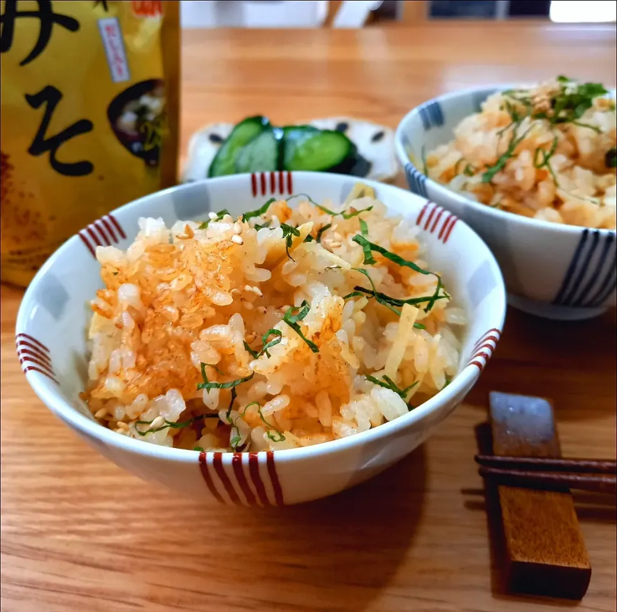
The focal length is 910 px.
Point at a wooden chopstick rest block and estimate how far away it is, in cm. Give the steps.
Position in the image: (536, 511)
Edge pixels: (515, 395), (555, 596)
Apparent size = √((555 - 515)² + (596 - 395)²) = 205 px
Physical size ≈ 4.9 cm
Depth = focal length × physical size / apparent size = 910 × 4.9 / 205 = 21.8 cm
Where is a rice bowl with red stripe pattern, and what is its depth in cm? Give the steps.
Position in the image: (259, 450)
Edge pixels: (28, 380), (502, 303)
Apparent size = √((502 - 28)² + (380 - 303)²) = 480 px
Physical size ≈ 11.4 cm
Depth = focal length × physical size / apparent size = 910 × 11.4 / 480 = 21.6 cm
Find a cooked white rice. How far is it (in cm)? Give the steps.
Position in the image: (248, 301)
Edge pixels: (91, 344), (461, 311)
Apparent size = √((461 - 91)² + (344 - 311)²) = 371 px
Physical size ≈ 8.8 cm
Depth = focal length × physical size / apparent size = 910 × 8.8 / 371 = 21.6 cm
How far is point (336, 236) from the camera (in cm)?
23.7
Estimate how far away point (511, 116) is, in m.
0.294
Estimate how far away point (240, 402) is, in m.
0.210
